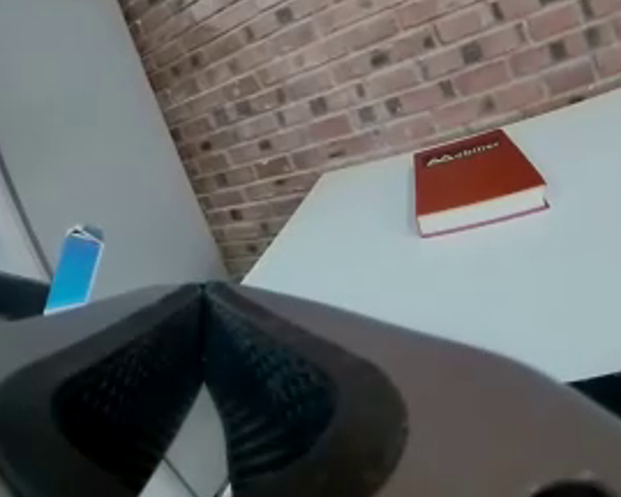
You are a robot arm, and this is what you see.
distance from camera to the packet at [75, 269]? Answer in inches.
Around 6.4 inches.
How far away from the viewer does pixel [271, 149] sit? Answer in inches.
Around 35.7 inches.
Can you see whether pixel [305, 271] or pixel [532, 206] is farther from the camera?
Pixel [305, 271].
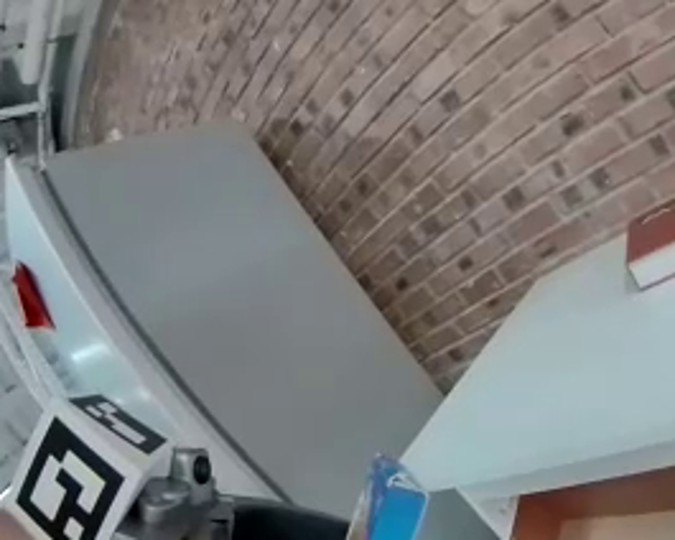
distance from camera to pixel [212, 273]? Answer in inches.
Around 31.8 inches.
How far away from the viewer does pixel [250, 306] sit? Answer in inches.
Around 31.9 inches.
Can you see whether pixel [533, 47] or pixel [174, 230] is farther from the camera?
Pixel [174, 230].
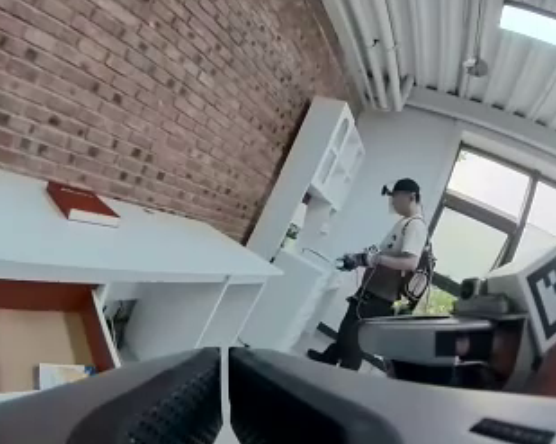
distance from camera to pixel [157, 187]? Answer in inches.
Around 48.7 inches.
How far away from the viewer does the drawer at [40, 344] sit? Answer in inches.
Around 17.8 inches.
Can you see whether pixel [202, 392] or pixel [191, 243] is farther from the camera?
Pixel [191, 243].
